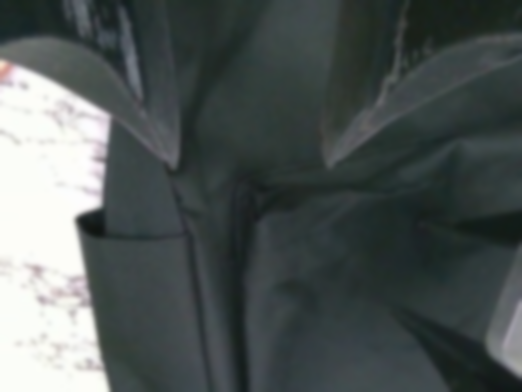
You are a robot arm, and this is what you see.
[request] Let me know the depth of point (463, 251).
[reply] About 30.0 cm from the camera.
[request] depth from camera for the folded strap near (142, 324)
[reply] Somewhere near 25.5 cm.
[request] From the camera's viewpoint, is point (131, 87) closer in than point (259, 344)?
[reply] yes
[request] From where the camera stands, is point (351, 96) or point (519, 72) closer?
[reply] point (351, 96)
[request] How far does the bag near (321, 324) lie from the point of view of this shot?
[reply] Roughly 29.0 cm from the viewpoint.
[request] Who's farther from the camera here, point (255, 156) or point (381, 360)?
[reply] Probably point (381, 360).
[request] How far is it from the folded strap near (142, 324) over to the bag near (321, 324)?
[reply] That's roughly 10.6 cm.
